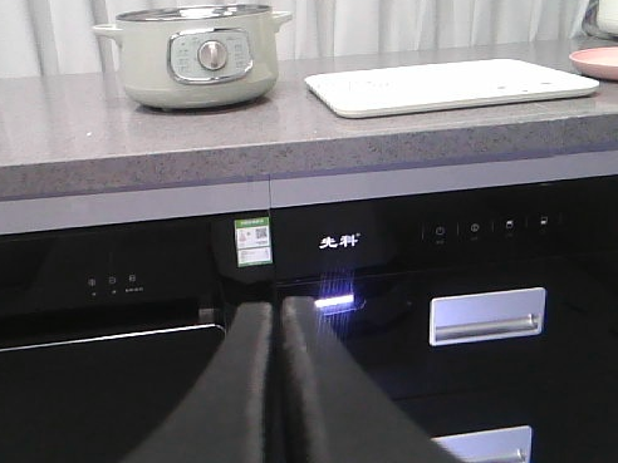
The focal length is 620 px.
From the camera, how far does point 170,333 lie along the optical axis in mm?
784

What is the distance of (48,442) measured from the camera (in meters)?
0.835

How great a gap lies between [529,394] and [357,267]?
1.131ft

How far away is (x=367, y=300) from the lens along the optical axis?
84.7cm

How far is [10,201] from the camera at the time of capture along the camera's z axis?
705 millimetres

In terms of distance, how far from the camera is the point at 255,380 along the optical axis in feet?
0.288

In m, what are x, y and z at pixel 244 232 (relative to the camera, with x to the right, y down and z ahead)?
(-0.082, 0.002, 0.779)

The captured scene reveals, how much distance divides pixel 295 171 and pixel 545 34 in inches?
35.74

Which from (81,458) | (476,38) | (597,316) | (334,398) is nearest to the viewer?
(334,398)

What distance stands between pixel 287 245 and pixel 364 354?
0.203 meters

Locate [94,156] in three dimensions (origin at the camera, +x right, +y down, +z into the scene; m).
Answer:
(-0.249, -0.087, 0.707)

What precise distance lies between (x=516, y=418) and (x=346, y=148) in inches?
20.06

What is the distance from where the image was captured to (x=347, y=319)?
0.854m

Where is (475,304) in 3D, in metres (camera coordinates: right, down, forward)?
(0.226, 0.098, 0.878)

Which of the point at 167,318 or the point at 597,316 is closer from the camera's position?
the point at 167,318

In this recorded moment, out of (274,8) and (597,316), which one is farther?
(274,8)

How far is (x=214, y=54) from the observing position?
0.819 meters

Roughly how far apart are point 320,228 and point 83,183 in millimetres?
294

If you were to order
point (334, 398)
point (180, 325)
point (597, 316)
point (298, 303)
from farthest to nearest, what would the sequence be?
point (597, 316) > point (180, 325) > point (298, 303) > point (334, 398)

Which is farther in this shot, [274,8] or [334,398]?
[274,8]

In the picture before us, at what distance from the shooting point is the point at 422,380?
0.915m

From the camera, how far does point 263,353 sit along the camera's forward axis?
0.096 m

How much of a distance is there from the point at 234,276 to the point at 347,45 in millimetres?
713
